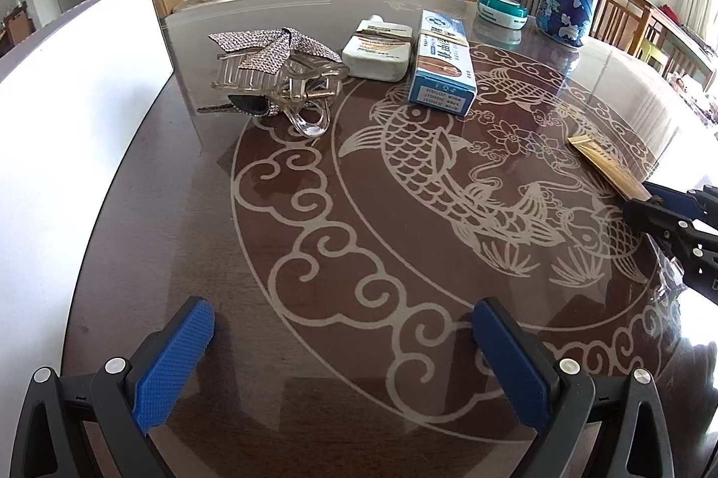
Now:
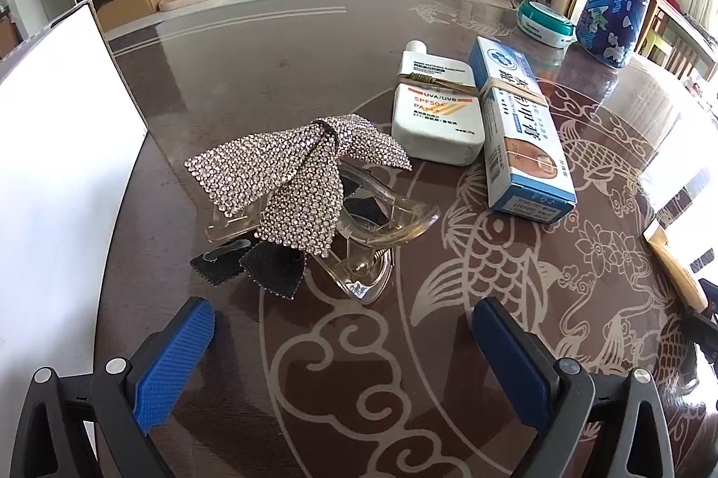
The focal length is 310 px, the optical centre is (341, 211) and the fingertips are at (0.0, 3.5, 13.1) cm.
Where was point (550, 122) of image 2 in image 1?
[466, 54]
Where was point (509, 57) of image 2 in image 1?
[445, 21]
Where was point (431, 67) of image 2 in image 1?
[380, 28]
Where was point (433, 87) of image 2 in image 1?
[377, 38]
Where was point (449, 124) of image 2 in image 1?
[382, 54]
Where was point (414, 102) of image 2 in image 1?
[360, 44]
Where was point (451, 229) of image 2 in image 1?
[376, 111]
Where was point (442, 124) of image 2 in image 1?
[377, 54]
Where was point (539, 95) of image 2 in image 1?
[462, 41]
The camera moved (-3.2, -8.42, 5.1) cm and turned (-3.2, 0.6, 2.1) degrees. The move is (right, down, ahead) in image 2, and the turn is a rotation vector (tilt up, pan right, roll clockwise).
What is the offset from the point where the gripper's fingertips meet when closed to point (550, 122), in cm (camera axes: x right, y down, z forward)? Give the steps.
In image 1: (466, 54)
Lens distortion: too large to triangulate
Depth by eye ≈ 14.4 cm
Right of the camera ≈ 12.1 cm
Down from the camera ≈ -5.2 cm
From the fingertips = (right, down, depth) − fingertips = (12.1, -5.2, 14.4) − (0.0, 3.5, 13.1) = (12.1, -8.7, 1.3) cm
Between the fingers? no
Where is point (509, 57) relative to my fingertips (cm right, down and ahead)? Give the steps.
In image 1: (445, 21)
Lens distortion: too large to triangulate
Depth by eye ≈ 17.6 cm
Right of the camera ≈ 12.0 cm
Down from the camera ≈ -11.0 cm
From the fingertips = (right, down, depth) − fingertips = (12.0, -11.0, 17.6) − (0.0, 3.5, 13.1) = (12.0, -14.5, 4.5) cm
Between the fingers? no
